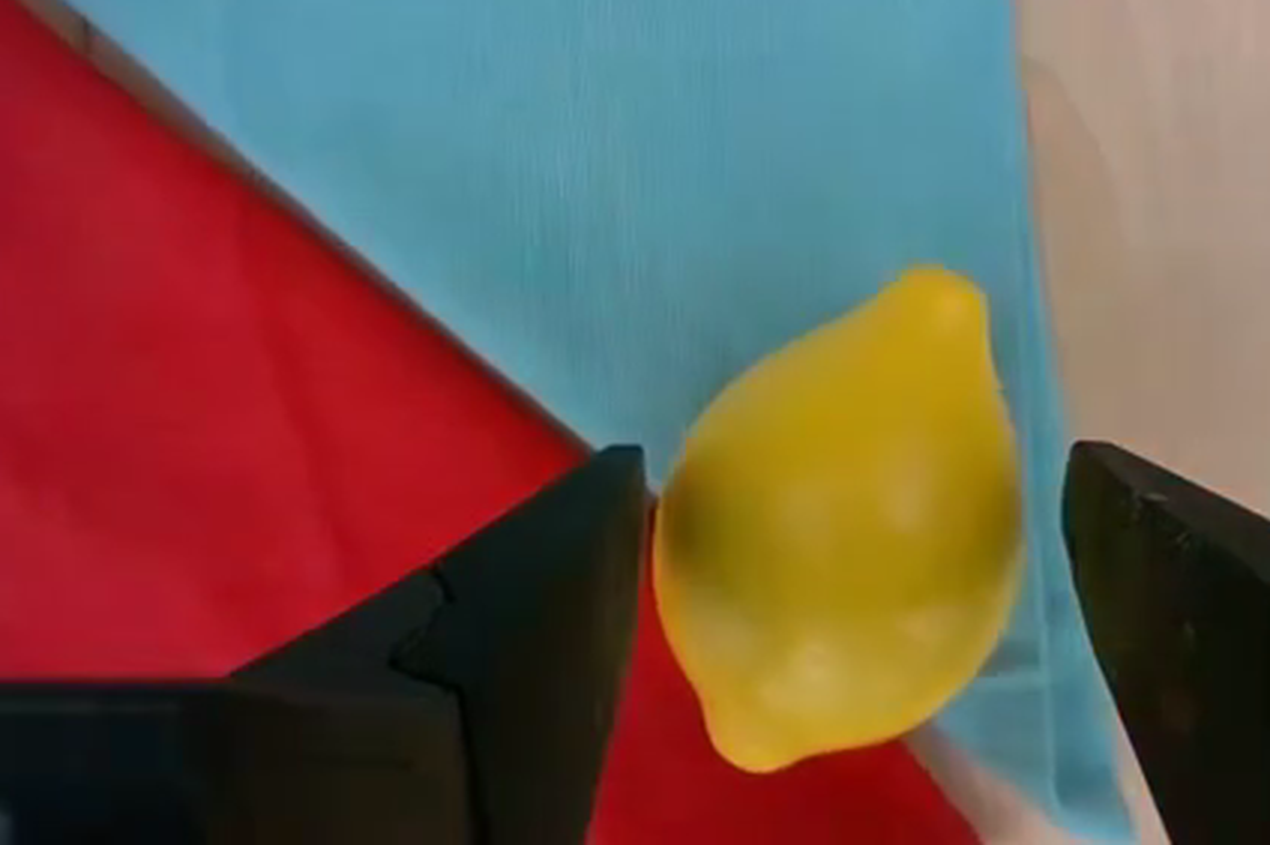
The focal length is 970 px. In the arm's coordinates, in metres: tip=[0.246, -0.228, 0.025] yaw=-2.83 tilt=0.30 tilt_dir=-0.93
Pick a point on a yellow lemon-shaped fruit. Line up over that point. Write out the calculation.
Yellow lemon-shaped fruit: at (837, 516)
Spot straight below the gripper: (832, 487)
Offset right in the picture ≈ 0.001 m
Offset up in the picture ≈ -0.001 m
Picture right, in the arm's axes = (cos(yaw), sin(yaw)) = (cos(-2.83), sin(-2.83)) = (-0.952, -0.307)
Picture up, in the arm's axes = (-sin(yaw), cos(yaw)) = (0.307, -0.952)
Move = offset right × picture right + offset up × picture up = 0.001 × (-0.952, -0.307) + (-0.001) × (0.307, -0.952) = (-0.001, 0.001) m
Target = tip + move = (0.246, -0.228) + (-0.001, 0.001) = (0.245, -0.227) m
Length of the move = √((-0.001)² + 0.001²) = 0.001 m
Lined up already (within 0.02 m)? 0.001 < 0.02, so yes
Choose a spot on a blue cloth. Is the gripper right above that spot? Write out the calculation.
Blue cloth: at (576, 10)
Spot straight below the gripper: (832, 487)
Offset right in the picture ≈ -0.034 m
Offset up in the picture ≈ 0.059 m
Picture right, in the arm's axes = (cos(yaw), sin(yaw)) = (cos(-2.83), sin(-2.83)) = (-0.952, -0.307)
Picture up, in the arm's axes = (-sin(yaw), cos(yaw)) = (0.307, -0.952)
Move = offset right × picture right + offset up × picture up = -0.034 × (-0.952, -0.307) + 0.059 × (0.307, -0.952) = (0.050, -0.046) m
Target = tip + move = (0.246, -0.228) + (0.050, -0.046) = (0.296, -0.274) m
Length of the move = √(0.050² + (-0.046)²) = 0.068 m
Lined up (within 0.02 m)? 0.068 ≥ 0.02, so no
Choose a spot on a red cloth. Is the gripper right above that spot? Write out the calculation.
Red cloth: at (139, 438)
Spot straight below the gripper: (832, 487)
Offset right in the picture ≈ -0.106 m
Offset up in the picture ≈ -0.003 m
Picture right, in the arm's axes = (cos(yaw), sin(yaw)) = (cos(-2.83), sin(-2.83)) = (-0.952, -0.307)
Picture up, in the arm's axes = (-sin(yaw), cos(yaw)) = (0.307, -0.952)
Move = offset right × picture right + offset up × picture up = -0.106 × (-0.952, -0.307) + (-0.003) × (0.307, -0.952) = (0.100, 0.035) m
Target = tip + move = (0.246, -0.228) + (0.100, 0.035) = (0.346, -0.193) m
Length of the move = √(0.100² + 0.035²) = 0.106 m
Lined up (within 0.02 m)? 0.106 ≥ 0.02, so no
